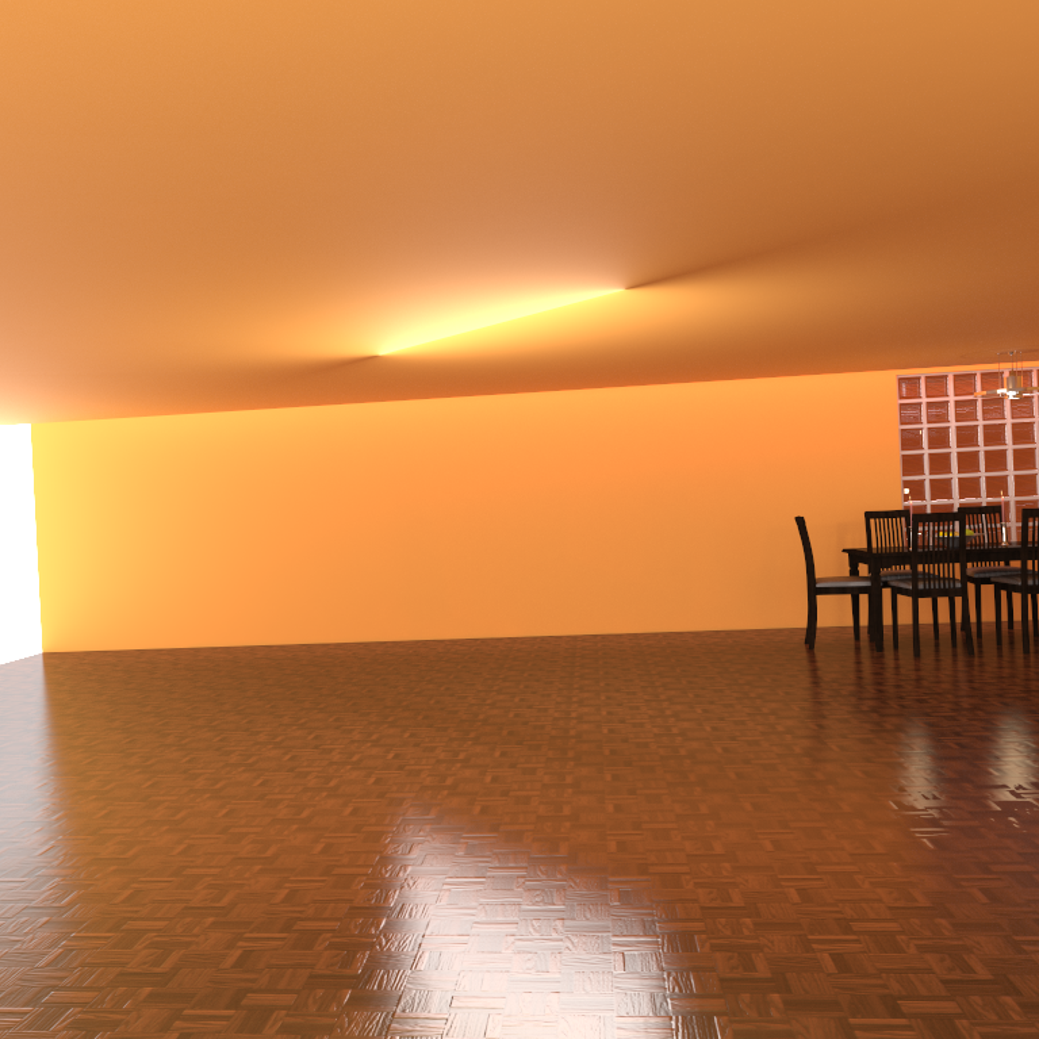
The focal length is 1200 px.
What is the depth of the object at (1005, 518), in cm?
714.4
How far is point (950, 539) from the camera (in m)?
7.147
